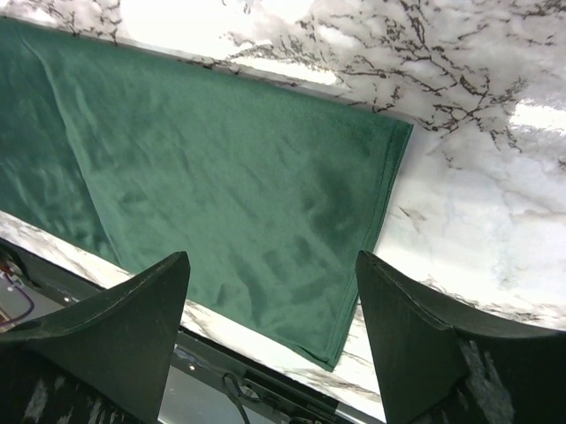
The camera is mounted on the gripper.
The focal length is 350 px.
Estimate how far from the lens the spot at pixel x=298, y=170 is. 193 mm from the camera.
Distance to the spot at pixel x=239, y=176 exceeds distance to the spot at pixel x=466, y=78 by how much? The spot at pixel x=239, y=176 is farther by 85 mm.
Along the viewing direction, how far away is the spot at pixel x=263, y=131? I'd say 187 mm.
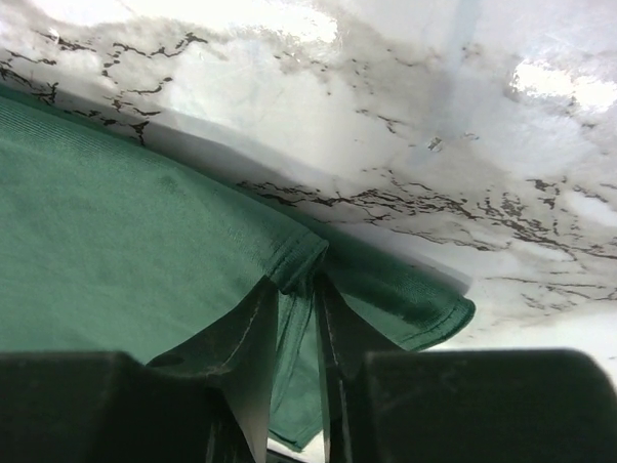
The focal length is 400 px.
Estimate how far from the lens the spot at pixel x=41, y=8 is. 105 mm from the camera.
Along the viewing direction, how far away is the spot at pixel x=190, y=442? I'd say 53 mm.
